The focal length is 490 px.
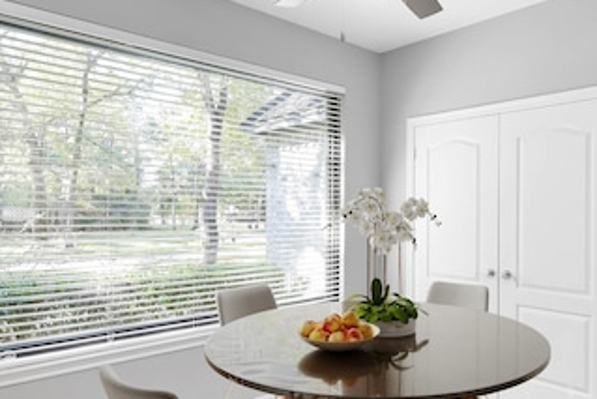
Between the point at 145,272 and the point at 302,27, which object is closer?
the point at 145,272

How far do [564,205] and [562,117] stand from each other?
0.56 meters

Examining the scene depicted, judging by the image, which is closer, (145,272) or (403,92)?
(145,272)

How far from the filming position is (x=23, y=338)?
2.62 meters

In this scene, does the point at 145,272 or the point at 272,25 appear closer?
the point at 145,272

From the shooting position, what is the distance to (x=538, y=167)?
3.05 meters

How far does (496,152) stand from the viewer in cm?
329

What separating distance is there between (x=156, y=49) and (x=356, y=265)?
7.00 ft

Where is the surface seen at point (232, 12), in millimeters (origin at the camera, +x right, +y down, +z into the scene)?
(-397, -1216, 3350)

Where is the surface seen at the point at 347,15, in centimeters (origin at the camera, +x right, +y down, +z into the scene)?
(36, -127, 346)

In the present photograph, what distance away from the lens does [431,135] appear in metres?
3.76

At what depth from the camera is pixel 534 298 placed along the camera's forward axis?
9.96 ft

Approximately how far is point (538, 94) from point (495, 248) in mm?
1069

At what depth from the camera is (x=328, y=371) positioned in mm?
1503

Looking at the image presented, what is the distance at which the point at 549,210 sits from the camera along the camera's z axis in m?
2.98

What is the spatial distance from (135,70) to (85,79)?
28cm

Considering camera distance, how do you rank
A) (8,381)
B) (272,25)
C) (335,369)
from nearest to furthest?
(335,369) → (8,381) → (272,25)

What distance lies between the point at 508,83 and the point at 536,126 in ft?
1.27

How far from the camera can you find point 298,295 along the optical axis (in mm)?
3727

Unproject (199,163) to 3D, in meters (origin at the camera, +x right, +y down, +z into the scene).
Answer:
(-0.59, -0.22, 3.19)

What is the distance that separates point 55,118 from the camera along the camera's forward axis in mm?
2701

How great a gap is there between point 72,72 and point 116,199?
69 centimetres

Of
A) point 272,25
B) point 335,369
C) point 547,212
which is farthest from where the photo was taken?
point 272,25
